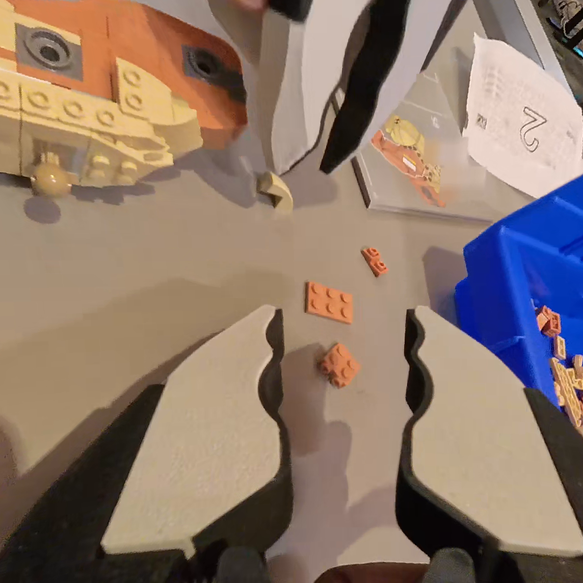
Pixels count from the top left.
Q: Which is the far one, point (541,128) or the small brown bracket @ (338,364)?
A: Point (541,128) is the more distant one.
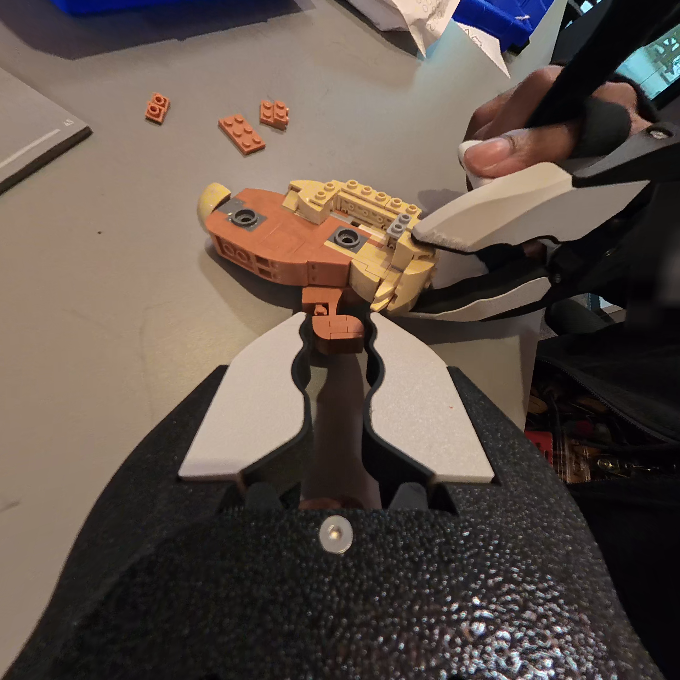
Q: Which is the far one, the lego model @ (316,242) or point (248,360)?
A: The lego model @ (316,242) is the more distant one.
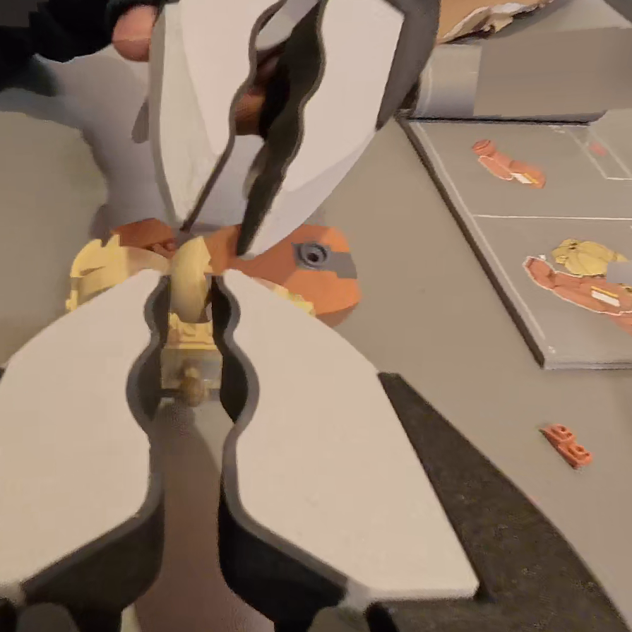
Q: Which is the far one, the half-built model @ (292,279) or point (39,109)?
A: Point (39,109) is the more distant one.
